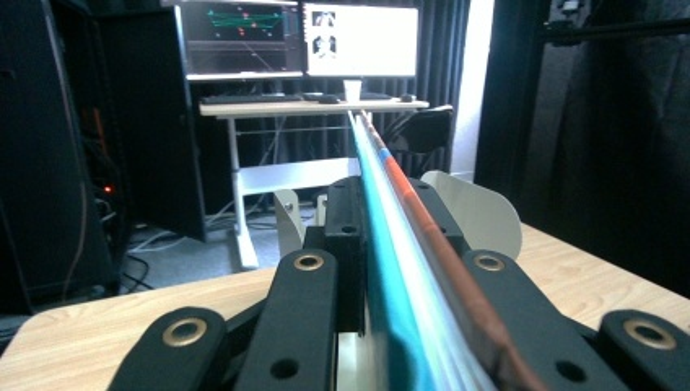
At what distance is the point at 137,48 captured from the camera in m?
1.50

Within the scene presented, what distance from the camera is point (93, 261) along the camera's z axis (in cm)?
133.1

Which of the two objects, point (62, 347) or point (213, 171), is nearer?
point (62, 347)

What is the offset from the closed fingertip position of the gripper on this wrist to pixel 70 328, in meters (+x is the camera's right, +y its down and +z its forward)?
(-0.335, 0.149, 0.301)

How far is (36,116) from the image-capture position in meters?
1.10

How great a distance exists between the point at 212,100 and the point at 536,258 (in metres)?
1.43

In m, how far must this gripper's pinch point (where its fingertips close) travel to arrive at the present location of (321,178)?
1.92

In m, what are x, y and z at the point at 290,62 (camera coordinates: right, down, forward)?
(-0.283, -0.689, 1.821)

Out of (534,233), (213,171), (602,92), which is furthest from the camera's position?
(213,171)

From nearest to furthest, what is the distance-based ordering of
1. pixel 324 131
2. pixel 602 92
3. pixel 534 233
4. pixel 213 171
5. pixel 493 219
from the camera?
1. pixel 493 219
2. pixel 534 233
3. pixel 602 92
4. pixel 213 171
5. pixel 324 131

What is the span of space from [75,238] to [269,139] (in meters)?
1.16

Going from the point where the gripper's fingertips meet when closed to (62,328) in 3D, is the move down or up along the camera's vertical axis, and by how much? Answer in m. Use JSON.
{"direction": "down", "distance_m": 0.149}

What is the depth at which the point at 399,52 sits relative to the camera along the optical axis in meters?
1.95

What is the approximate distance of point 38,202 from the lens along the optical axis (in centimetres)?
117.7

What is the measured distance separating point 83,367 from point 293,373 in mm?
432

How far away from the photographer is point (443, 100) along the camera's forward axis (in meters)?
2.48

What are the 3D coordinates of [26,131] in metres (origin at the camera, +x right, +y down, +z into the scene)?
(-1.003, -0.205, 1.105)

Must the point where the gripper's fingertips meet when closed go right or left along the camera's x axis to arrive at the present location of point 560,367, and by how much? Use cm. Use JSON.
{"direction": "right", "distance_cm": 2.1}

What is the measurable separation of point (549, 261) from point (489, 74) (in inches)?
45.94

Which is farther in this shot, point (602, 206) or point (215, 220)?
point (215, 220)

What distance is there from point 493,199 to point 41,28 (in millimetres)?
1353

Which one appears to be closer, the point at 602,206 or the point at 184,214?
the point at 602,206

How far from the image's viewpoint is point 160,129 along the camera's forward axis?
5.221 ft

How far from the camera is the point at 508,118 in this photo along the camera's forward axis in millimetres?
1474

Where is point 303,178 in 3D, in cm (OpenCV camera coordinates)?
(-23.4, -10.0, 198.2)

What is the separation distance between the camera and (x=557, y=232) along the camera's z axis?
4.915 feet

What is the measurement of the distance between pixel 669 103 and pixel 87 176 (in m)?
1.93
